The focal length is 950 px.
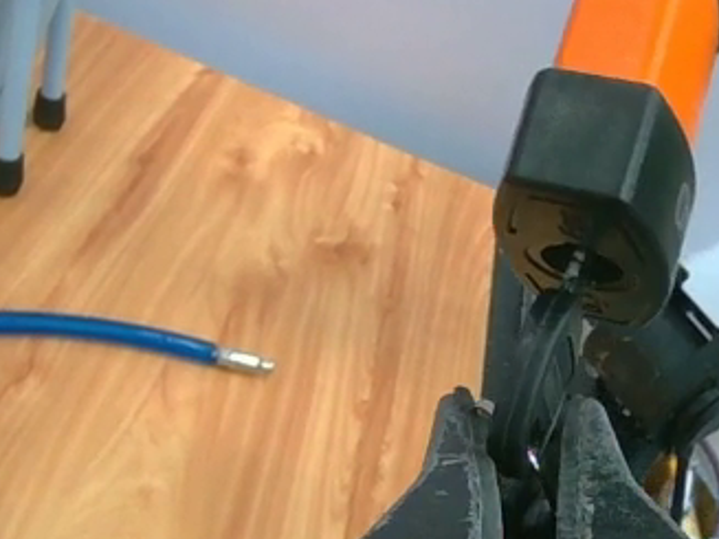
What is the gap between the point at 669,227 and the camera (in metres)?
0.113

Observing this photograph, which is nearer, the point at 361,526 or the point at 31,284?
the point at 361,526

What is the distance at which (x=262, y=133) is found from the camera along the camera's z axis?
75.7 cm

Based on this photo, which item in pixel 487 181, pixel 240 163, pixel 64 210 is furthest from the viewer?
pixel 487 181

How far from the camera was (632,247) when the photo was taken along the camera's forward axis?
4.39 inches

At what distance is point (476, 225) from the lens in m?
0.770

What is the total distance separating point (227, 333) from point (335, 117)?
296 millimetres

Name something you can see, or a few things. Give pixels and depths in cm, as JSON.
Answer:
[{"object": "padlock", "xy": [618, 119], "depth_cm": 10.8}, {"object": "key", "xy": [541, 348], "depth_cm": 12.1}]

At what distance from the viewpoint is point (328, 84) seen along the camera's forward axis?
2.666 feet

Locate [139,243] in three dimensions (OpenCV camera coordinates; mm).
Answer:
(-131, -16, 622)

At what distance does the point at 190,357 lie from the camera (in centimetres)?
56.3

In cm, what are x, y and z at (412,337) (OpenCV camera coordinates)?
(3.7, 4.6, 64.6)

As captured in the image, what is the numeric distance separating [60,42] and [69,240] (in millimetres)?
125

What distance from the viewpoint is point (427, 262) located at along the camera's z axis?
2.329 ft

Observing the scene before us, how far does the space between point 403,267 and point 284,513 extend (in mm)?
239

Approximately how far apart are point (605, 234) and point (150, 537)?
0.407 metres

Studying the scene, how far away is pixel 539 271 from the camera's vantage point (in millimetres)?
123
